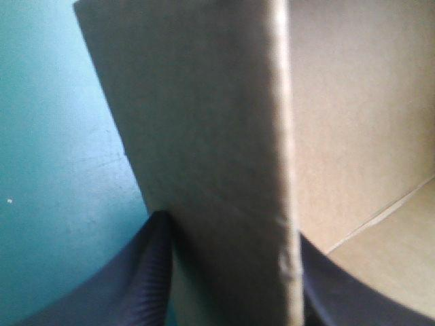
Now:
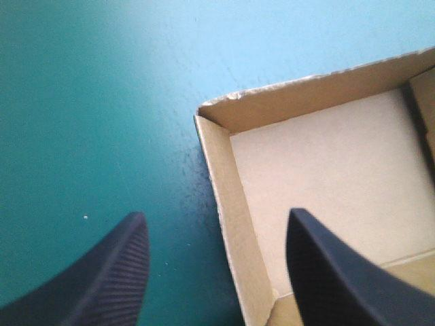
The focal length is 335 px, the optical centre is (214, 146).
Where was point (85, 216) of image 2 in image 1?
[9, 200]
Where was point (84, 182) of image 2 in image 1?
[18, 158]
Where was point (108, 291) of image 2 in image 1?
on the gripper
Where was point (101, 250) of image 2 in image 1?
on the gripper
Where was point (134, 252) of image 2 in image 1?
on the gripper
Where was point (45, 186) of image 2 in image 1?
out of view
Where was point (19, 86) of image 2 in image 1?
out of view
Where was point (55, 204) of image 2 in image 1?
out of view
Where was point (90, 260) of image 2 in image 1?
on the gripper
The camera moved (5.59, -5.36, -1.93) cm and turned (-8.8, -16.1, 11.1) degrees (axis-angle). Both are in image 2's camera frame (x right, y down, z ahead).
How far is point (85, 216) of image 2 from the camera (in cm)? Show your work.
In image 1: (9, 200)
Lens distortion: small
With the camera's turn undone = (9, 200) rotated by (8.8, 16.1, -11.1) degrees = (131, 170)
Parallax in x = 131 - 85 = 46 px
Pixels from centre = 131 - 214 = -83 px
Depth = (focal length * move right - pixels from centre * move ahead) / parallax = (335 * 5.59 - (-83) * (-1.93)) / 46 = (1872.65 - 160.19) / 46 = 1712.46 / 46 = 37.2 cm
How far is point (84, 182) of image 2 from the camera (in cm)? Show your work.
In image 1: (18, 158)
Lens distortion: small
With the camera's turn undone = (18, 158) rotated by (8.8, 16.1, -11.1) degrees = (129, 133)
Parallax in y = 133 - 182 = -49 px
Pixels from centre = 133 - 146 = -13 px
Depth = (focal length * move down - pixels from centre * move ahead) / parallax = (335 * (-5.36) - (-13) * (-1.93)) / (-49) = (-1795.6 - 25.09) / (-49) = -1820.69 / (-49) = 37.2 cm
